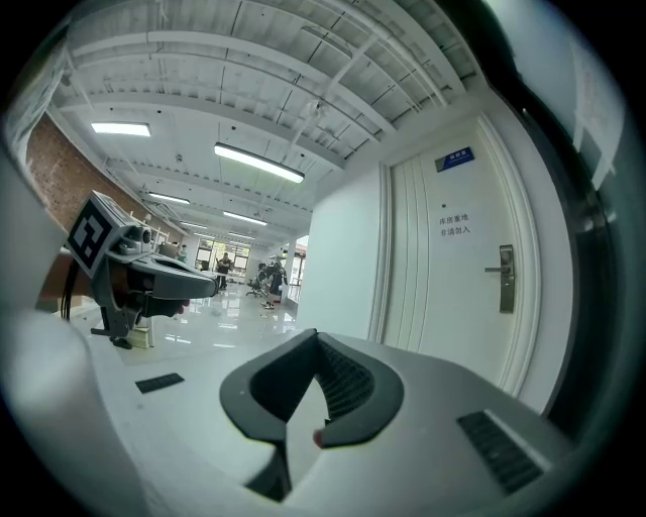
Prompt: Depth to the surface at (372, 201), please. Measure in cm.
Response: about 138.1 centimetres

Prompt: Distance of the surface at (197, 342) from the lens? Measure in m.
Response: about 1.802 metres

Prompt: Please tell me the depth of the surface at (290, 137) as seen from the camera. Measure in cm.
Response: about 159.0 centimetres

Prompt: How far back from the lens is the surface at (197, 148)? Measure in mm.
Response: about 1893 millimetres

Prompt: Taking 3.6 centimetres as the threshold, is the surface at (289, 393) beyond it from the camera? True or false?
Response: true

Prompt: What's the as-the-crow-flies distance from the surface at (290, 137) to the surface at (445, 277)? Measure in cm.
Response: about 209.8 centimetres

